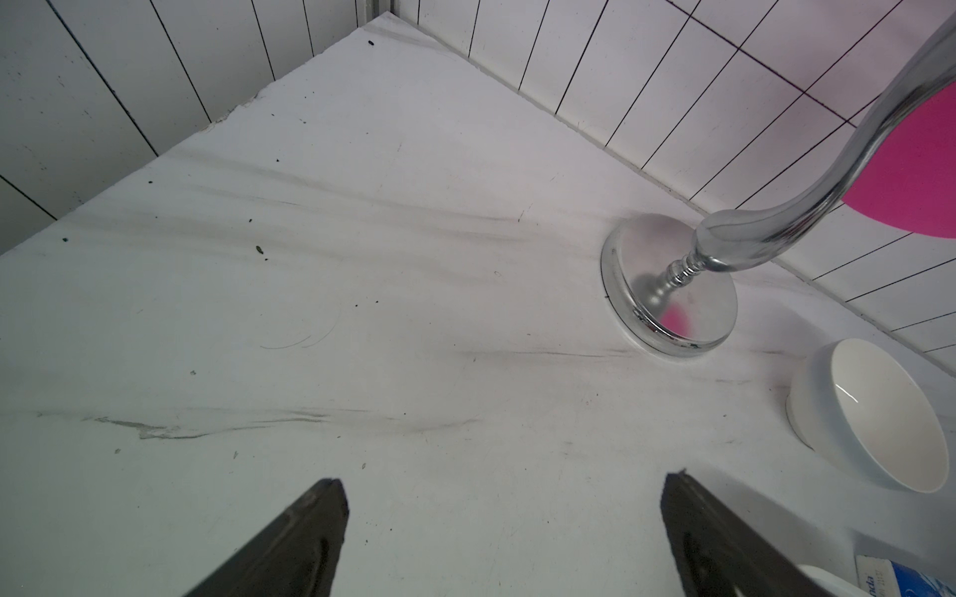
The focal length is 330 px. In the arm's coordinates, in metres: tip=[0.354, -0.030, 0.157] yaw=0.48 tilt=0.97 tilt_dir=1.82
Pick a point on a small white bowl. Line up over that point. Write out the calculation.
Small white bowl: at (861, 415)
Spot straight below the gripper: (420, 482)
Offset right in the image: about 0.419 m
Offset up in the image: about 0.051 m
Image right, in the arm's axes = (cos(yaw), sin(yaw)) = (cos(0.48), sin(0.48)) = (0.887, 0.462)
Image up, in the arm's axes = (-sin(yaw), cos(yaw)) = (-0.462, 0.887)
Move = offset right * image right + offset up * image up = 0.419 * (0.887, 0.462) + 0.051 * (-0.462, 0.887) = (0.348, 0.239) m
Target = tip + move = (0.354, -0.030) + (0.348, 0.239) = (0.702, 0.209) m
Length of the move = sqrt(0.348^2 + 0.239^2) = 0.422 m
Already lined up (within 0.02 m)? 0.422 >= 0.02, so no
